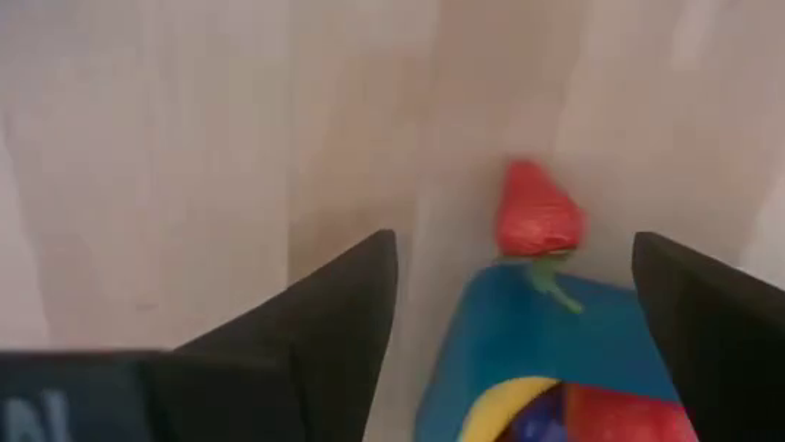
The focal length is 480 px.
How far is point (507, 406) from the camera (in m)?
0.160
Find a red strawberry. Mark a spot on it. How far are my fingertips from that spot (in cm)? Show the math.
Where the fingertips would meet: at (507, 256), depth ~ 10.9 cm
Red strawberry: at (542, 221), depth ~ 16.2 cm
Ahead = object depth - fingertip depth = 16.2 - 10.9 = 5.3 cm
Right of the fingertips ~ 1.7 cm
Down from the fingertips ~ -0.3 cm
Total distance = sqrt(ahead**2 + right**2 + down**2) = sqrt(5.3**2 + 1.7**2 + (-0.3)**2) = 5.6 cm
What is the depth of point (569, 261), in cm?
20.4
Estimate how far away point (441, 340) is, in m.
0.211
